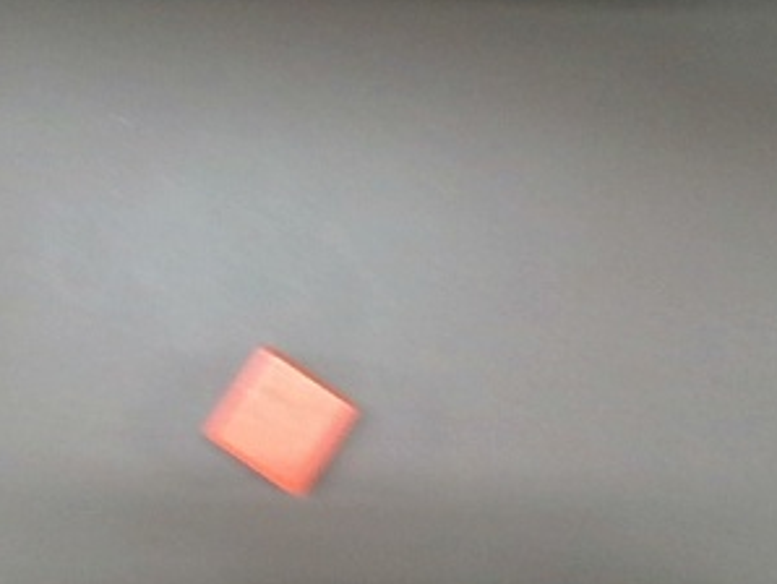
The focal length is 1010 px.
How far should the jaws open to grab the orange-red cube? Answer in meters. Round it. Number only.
0.06
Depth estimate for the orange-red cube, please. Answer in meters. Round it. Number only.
0.46
